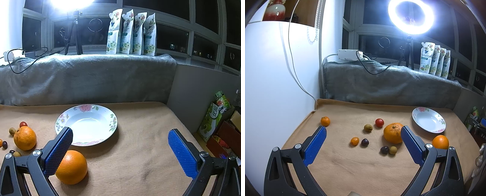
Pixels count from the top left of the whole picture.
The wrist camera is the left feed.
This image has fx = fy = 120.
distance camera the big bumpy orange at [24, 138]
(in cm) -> 20.1 centimeters
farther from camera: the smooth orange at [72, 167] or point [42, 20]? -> Point [42, 20]
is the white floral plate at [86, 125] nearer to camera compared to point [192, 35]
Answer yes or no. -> Yes
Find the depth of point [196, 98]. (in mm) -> 501 millimeters
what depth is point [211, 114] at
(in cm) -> 52.8 centimeters
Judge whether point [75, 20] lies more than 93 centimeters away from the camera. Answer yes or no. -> No
